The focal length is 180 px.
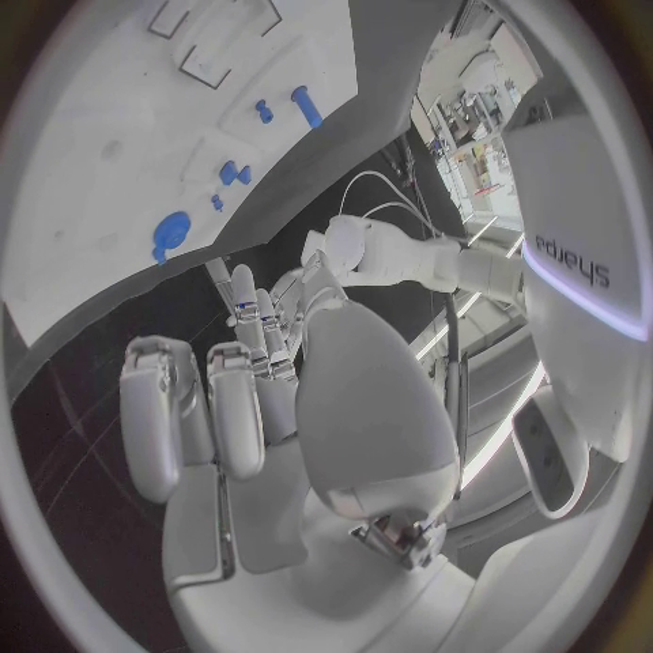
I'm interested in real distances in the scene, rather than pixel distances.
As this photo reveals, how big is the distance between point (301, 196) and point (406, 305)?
71.0 centimetres

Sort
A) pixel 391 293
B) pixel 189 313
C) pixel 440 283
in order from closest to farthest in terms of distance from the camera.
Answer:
pixel 440 283 → pixel 189 313 → pixel 391 293

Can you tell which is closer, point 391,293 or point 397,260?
point 397,260

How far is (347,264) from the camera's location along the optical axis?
30.3cm

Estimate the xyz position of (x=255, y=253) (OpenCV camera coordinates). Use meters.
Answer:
(-0.347, -0.305, 0.904)

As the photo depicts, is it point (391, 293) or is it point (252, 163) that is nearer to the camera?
point (252, 163)

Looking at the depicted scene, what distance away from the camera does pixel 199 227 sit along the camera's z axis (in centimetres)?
27.3

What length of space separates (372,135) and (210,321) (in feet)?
2.984

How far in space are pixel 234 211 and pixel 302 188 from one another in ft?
0.780

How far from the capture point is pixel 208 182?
0.193m

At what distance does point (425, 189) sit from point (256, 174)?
1237 mm

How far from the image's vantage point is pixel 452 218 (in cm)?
107.8

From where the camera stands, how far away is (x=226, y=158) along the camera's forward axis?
175mm

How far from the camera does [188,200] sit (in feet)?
0.632

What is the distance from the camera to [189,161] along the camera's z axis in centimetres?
13.9

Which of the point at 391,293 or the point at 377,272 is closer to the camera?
the point at 377,272

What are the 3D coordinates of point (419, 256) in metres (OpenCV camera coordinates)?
(0.230, -0.131, 0.382)

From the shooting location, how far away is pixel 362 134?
13.88 inches

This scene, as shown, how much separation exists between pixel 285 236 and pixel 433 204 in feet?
3.376

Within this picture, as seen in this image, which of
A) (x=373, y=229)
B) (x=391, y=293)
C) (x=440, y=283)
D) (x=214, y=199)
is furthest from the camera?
(x=391, y=293)

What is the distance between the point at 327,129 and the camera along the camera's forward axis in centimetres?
26.6

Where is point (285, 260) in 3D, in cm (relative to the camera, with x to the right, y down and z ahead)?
(-18.0, -26.3, 88.8)

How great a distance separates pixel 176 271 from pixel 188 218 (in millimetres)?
177
